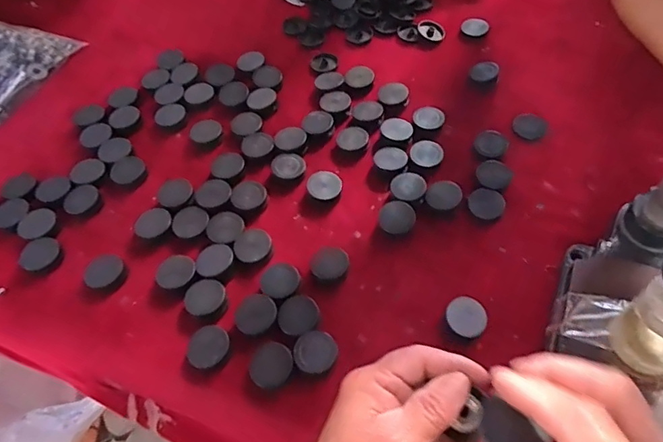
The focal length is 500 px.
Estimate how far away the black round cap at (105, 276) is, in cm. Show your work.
Edges: (83, 273), (127, 273)
Actual span ≈ 3.9 cm
Span in pixels = 127 - 83 = 44 px
Depth = focal length · actual span / span in pixels = 500 · 3.9 / 44 = 44.3 cm
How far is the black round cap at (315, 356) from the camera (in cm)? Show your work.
Edges: (292, 353), (338, 353)
Actual span ≈ 3.6 cm
Span in pixels = 338 - 292 = 46 px
Depth = focal length · actual span / span in pixels = 500 · 3.6 / 46 = 39.1 cm
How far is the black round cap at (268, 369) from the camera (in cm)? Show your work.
Edges: (270, 341), (270, 391)
Actual span ≈ 3.9 cm
Span in pixels = 391 - 341 = 50 px
Depth = focal length · actual span / span in pixels = 500 · 3.9 / 50 = 39.0 cm
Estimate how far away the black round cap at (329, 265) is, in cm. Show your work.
Edges: (309, 265), (349, 265)
Actual span ≈ 3.5 cm
Span in pixels = 349 - 309 = 40 px
Depth = focal length · actual span / span in pixels = 500 · 3.5 / 40 = 43.8 cm
